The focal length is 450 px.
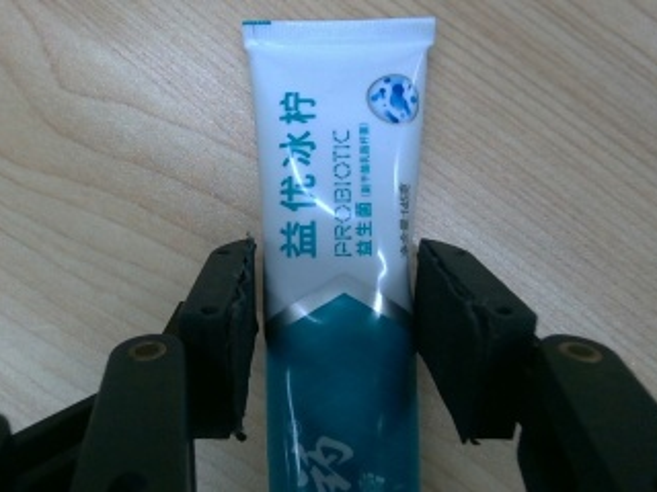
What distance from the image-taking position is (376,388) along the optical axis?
8.2cm

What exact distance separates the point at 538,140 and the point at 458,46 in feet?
0.10

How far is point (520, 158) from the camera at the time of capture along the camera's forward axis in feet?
0.38

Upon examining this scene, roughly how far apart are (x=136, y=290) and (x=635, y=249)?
0.419 ft

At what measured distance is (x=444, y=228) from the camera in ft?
0.38

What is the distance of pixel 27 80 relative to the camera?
0.11 m

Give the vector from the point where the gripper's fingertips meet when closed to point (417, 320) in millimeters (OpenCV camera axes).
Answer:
(17, 9, -21)

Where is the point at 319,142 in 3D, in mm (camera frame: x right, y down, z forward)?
(-2, -23, 99)

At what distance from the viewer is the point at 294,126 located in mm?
94

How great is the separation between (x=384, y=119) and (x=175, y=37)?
0.199 ft

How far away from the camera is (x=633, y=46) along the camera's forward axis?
0.386 feet

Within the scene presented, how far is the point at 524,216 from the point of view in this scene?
117 millimetres

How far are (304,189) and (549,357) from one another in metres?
0.05

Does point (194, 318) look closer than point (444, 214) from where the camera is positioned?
Yes

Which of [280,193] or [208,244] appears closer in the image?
[280,193]

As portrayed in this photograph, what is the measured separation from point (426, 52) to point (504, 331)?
0.07 m

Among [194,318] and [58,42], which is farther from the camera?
[58,42]

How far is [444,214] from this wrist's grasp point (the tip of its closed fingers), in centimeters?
3.2

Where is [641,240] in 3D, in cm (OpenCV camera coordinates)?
(7.9, -0.1, 11.7)

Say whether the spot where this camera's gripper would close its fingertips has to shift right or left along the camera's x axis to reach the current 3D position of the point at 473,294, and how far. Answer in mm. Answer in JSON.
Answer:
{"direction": "right", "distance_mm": 22}

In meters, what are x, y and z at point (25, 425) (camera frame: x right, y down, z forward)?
(-0.080, 0.047, 0.112)

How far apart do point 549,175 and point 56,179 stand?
12.8 centimetres

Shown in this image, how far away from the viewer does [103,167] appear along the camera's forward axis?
0.372 ft

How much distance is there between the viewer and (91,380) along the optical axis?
11.2 centimetres

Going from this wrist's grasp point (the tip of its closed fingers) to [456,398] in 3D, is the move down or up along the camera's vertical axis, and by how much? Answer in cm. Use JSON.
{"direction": "down", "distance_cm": 2.0}
